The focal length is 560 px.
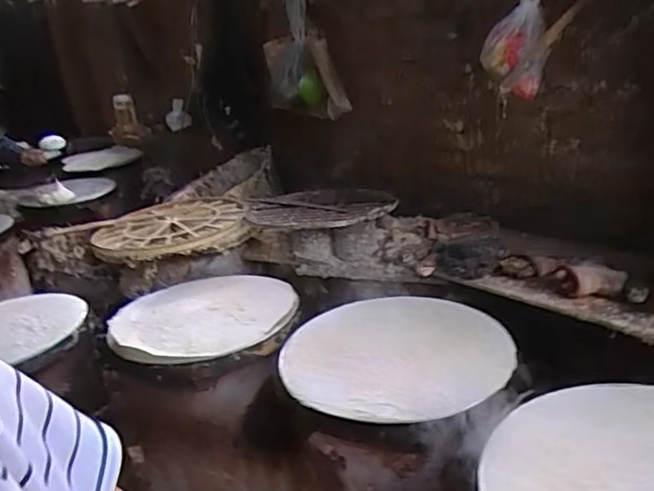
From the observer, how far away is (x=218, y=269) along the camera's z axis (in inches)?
54.82

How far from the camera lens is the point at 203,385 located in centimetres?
97.5

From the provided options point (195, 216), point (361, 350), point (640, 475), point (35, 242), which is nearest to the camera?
point (640, 475)

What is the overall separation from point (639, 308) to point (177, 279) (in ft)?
3.272

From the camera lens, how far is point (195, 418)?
1027 millimetres

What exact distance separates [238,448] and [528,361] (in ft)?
1.793

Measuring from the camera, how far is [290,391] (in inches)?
33.94

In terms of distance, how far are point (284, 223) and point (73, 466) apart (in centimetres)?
107.2

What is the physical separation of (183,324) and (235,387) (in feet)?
0.560

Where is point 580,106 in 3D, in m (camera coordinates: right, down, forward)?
(0.608, -0.332, 1.352)

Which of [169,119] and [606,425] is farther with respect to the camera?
[169,119]

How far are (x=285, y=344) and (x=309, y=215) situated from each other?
0.470 m

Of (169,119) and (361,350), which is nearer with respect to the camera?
(361,350)

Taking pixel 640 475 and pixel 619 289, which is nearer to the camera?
pixel 640 475

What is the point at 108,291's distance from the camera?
2.219 m

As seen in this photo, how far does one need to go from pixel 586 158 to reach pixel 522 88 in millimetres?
321

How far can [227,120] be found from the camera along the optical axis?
7.359 feet

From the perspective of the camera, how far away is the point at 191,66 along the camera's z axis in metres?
2.246

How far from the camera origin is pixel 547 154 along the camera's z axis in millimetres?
1481

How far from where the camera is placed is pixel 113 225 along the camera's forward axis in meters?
1.566

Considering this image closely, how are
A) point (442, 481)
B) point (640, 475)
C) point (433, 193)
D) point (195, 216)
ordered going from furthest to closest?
point (433, 193) > point (195, 216) > point (442, 481) > point (640, 475)

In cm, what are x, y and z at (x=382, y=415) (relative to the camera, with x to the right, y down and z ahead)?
(7.6, 23.2, 77.0)

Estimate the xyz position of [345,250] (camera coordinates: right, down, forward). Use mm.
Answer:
(45, 11, 1326)
